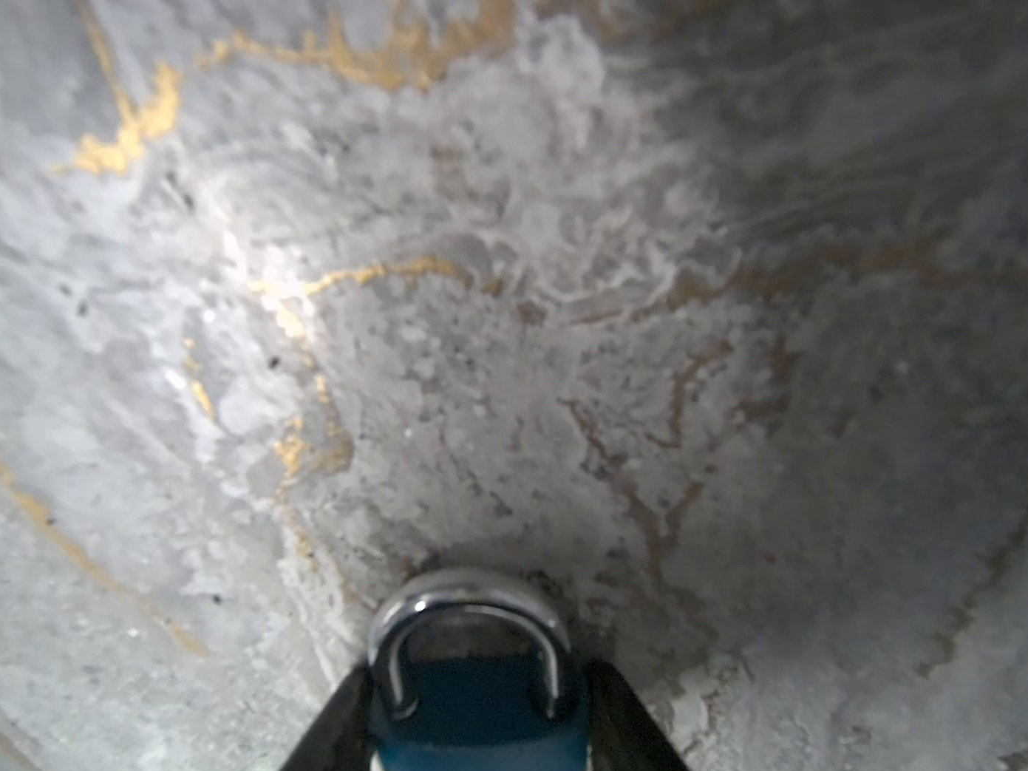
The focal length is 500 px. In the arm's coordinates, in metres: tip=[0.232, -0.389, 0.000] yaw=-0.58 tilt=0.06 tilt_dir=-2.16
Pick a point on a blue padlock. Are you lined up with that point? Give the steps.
Blue padlock: at (481, 755)
Spot straight below the gripper: (478, 701)
Gap right in the picture ≈ 0.000 m
Gap up in the picture ≈ 0.001 m
Picture right, in the arm's axes = (cos(yaw), sin(yaw)) = (cos(-0.58), sin(-0.58)) = (0.836, -0.548)
Picture up, in the arm's axes = (-sin(yaw), cos(yaw)) = (0.548, 0.836)
Move = gap right × picture right + gap up × picture up = 0.000 × (0.836, -0.548) + 0.001 × (0.548, 0.836) = (0.001, 0.001) m
Goal = tip + move = (0.232, -0.389) + (0.001, 0.001) = (0.233, -0.388) m
Distance to move = √(0.001² + 0.001²) = 0.001 m
Lined up (within 0.02 m)? 0.001 < 0.02, so yes
